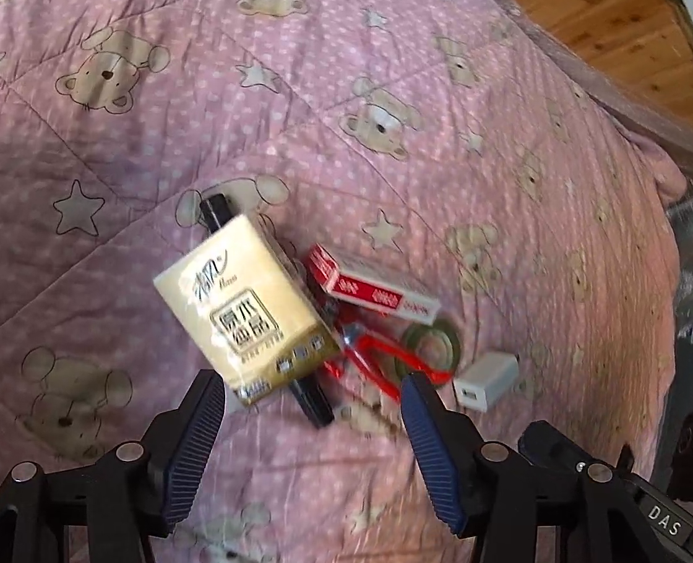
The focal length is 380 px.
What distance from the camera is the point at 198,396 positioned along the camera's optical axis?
0.324ft

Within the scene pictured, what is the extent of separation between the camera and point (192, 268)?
0.505ft

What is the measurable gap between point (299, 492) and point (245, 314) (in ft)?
0.387

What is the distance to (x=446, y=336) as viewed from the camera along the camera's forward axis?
0.830 ft

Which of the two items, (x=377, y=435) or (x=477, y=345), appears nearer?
(x=377, y=435)

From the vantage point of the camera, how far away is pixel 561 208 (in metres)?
0.358

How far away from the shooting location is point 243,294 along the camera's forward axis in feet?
0.518

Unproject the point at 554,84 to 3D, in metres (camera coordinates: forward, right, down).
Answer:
(0.397, 0.280, -0.255)

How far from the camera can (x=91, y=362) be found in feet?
0.494

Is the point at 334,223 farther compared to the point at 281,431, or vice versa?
the point at 334,223

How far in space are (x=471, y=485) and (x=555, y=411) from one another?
332 millimetres

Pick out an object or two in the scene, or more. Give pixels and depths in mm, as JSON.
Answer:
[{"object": "tissue pack", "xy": [247, 318], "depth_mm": 159}, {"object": "white charger", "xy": [487, 383], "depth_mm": 241}, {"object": "black pen", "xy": [312, 404], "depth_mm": 198}, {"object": "green tape roll", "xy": [433, 346], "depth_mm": 248}, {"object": "bed", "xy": [374, 46], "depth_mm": 250}, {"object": "red box", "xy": [371, 287], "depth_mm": 187}]

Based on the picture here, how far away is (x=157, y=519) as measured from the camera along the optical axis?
0.196ft

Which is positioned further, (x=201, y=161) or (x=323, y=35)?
(x=323, y=35)

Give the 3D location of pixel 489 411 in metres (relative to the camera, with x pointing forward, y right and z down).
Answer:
(0.278, 0.117, 0.104)

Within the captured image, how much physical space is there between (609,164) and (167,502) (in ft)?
2.079

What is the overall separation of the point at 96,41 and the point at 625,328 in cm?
65.8

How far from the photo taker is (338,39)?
23.5cm
